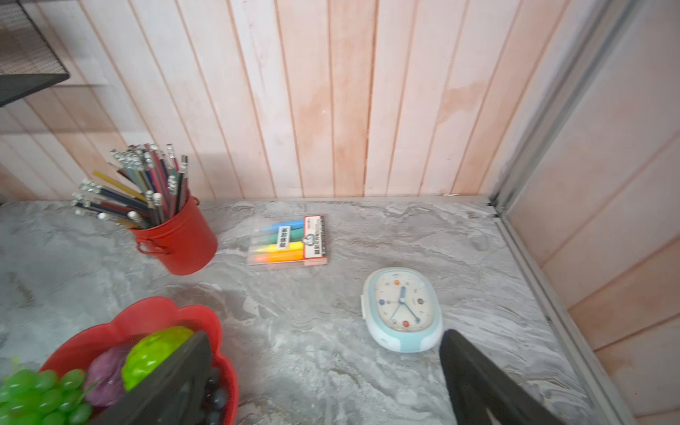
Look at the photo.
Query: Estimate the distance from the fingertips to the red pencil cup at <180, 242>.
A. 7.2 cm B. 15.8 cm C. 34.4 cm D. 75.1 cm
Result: C
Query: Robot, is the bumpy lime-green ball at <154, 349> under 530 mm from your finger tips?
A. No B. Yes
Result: B
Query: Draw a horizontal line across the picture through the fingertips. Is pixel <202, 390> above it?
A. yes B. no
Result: B
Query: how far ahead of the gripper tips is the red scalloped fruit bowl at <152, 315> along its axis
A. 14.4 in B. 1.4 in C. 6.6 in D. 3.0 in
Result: C
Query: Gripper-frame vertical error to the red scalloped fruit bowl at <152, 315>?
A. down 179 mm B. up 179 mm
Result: A
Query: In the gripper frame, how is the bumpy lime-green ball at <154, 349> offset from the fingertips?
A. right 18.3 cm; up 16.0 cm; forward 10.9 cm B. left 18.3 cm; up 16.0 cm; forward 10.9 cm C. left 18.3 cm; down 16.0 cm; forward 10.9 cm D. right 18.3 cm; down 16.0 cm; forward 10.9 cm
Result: C
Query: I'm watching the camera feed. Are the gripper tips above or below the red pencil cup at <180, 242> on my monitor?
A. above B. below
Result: B
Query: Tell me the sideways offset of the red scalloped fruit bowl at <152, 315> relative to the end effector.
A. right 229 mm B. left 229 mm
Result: B
